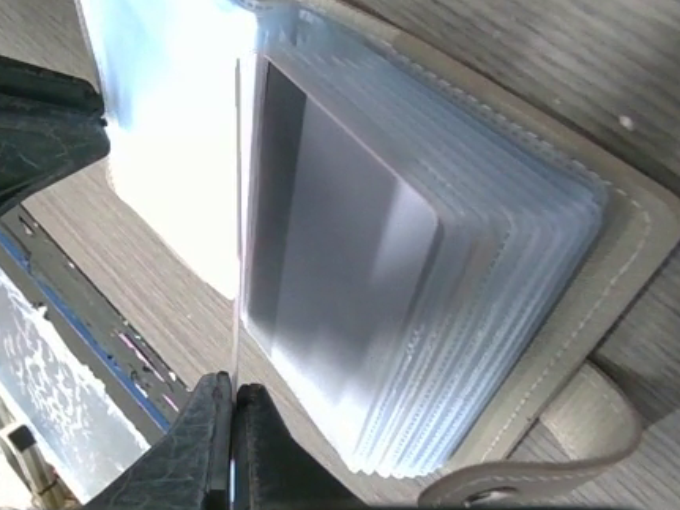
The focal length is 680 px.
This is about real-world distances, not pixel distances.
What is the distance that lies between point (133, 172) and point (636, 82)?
0.14 m

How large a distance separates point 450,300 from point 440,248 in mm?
12

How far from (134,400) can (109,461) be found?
0.18 metres

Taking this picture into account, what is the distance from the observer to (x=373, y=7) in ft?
0.43

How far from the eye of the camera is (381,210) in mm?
119

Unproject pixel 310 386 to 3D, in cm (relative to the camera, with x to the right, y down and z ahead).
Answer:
(-0.8, 3.2, 16.4)

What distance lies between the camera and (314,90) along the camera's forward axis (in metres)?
0.12

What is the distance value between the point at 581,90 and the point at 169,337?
8.64 inches

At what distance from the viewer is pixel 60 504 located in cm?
87.9

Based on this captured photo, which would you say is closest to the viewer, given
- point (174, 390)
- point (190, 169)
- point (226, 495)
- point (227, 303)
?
point (226, 495)

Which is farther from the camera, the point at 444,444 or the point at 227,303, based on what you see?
the point at 227,303

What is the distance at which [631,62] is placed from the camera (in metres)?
0.11

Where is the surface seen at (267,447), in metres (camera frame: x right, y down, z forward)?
(-0.011, 0.029, 0.099)

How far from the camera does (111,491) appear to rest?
0.263 ft

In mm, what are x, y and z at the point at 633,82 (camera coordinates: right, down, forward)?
(42, -25, 107)

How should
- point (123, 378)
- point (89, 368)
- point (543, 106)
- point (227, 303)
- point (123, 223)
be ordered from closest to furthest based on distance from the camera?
point (543, 106) → point (227, 303) → point (123, 223) → point (123, 378) → point (89, 368)

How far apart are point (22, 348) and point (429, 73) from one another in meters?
0.50

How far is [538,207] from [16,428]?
31.19 inches

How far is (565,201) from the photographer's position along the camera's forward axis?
11.2cm

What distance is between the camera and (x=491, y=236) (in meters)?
0.11

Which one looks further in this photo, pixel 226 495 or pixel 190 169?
pixel 190 169

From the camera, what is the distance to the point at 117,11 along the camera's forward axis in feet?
0.55

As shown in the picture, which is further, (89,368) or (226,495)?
(89,368)
